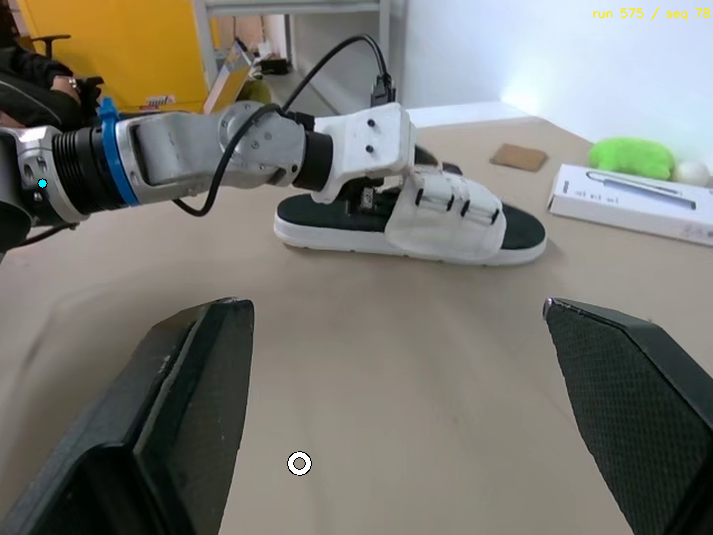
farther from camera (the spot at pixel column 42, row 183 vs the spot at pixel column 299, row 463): the spot at pixel column 42, row 183
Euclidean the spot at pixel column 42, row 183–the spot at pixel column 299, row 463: 239 mm
